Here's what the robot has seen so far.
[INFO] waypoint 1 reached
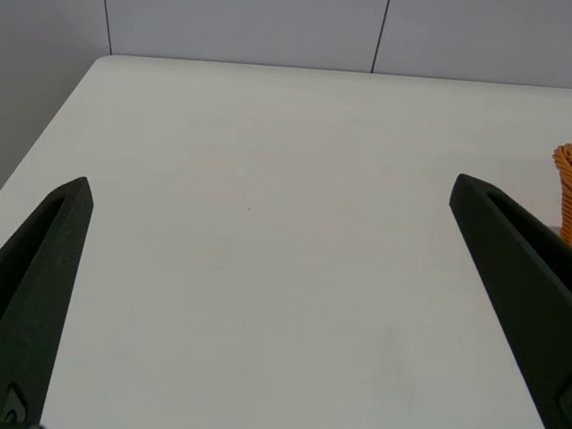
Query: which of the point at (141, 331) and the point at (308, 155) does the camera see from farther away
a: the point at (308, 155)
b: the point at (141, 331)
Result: a
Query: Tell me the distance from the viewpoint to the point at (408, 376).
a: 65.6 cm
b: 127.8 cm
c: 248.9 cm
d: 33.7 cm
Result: d
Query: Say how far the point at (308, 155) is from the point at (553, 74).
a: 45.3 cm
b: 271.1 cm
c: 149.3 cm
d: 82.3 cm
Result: a
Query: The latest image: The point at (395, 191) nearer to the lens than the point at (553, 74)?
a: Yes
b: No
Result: a
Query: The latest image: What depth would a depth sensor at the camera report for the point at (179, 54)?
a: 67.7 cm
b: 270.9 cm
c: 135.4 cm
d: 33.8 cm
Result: a
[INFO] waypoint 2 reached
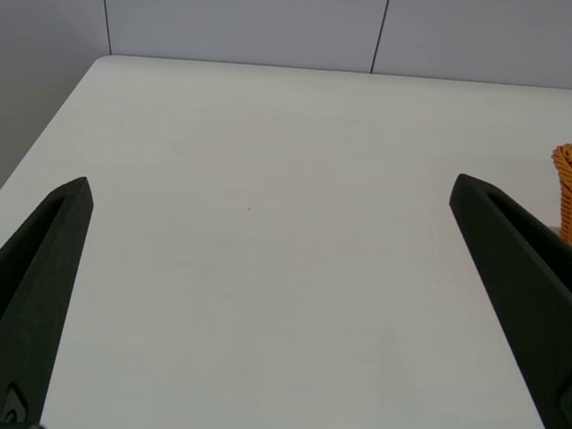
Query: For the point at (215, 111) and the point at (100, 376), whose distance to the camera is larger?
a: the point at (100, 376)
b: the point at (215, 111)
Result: b
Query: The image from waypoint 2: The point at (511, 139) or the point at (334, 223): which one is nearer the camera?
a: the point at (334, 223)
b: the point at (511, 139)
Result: a
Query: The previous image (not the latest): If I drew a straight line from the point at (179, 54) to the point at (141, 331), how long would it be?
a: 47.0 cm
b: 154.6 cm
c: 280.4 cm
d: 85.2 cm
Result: a
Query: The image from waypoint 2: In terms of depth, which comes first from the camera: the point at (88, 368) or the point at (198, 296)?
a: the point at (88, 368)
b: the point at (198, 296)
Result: a
